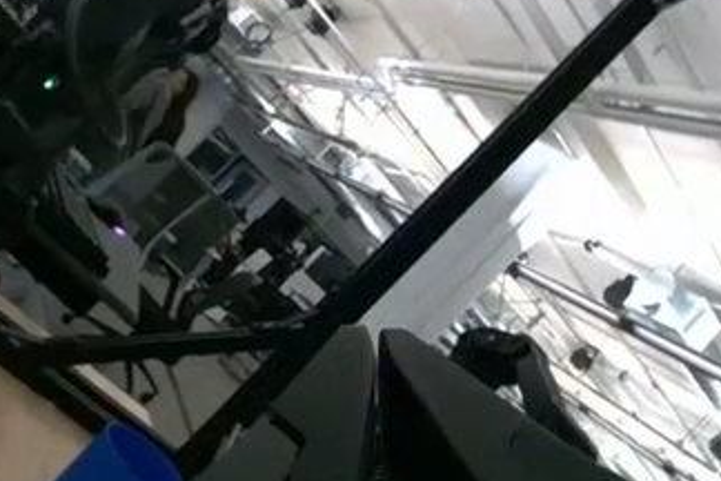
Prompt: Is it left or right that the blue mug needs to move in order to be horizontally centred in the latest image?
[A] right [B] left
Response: A

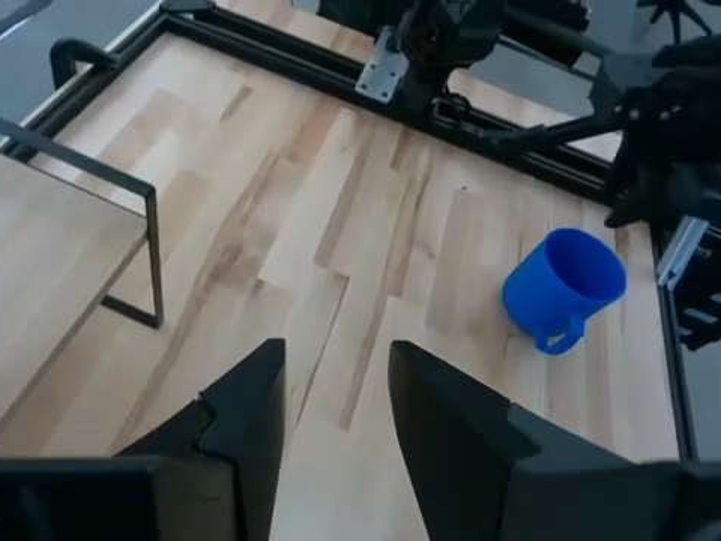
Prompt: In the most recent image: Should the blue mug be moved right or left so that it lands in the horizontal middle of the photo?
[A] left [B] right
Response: A

